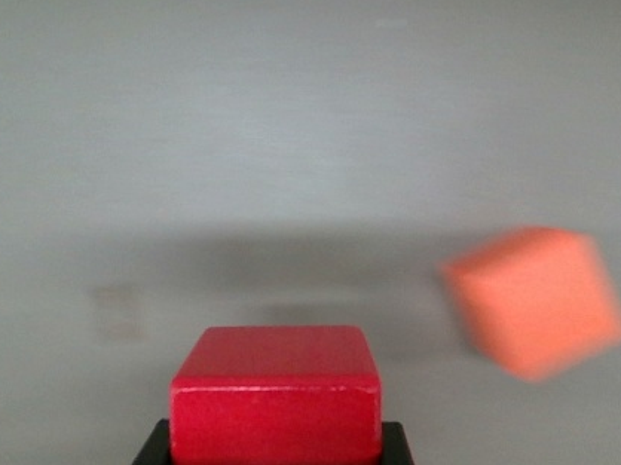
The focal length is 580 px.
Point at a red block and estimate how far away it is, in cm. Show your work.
Pixel: (274, 443)
Edge pixels: (171, 452), (381, 448)
Apparent size = sqrt((381 - 171)**2 + (452 - 448)**2) = 210 px
Physical size ~ 4.9 cm
Distance = focal length * physical size / apparent size = 580 * 4.9 / 210 = 13.5 cm
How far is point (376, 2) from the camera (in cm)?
26.5
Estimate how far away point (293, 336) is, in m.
0.167
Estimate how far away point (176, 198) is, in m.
0.268
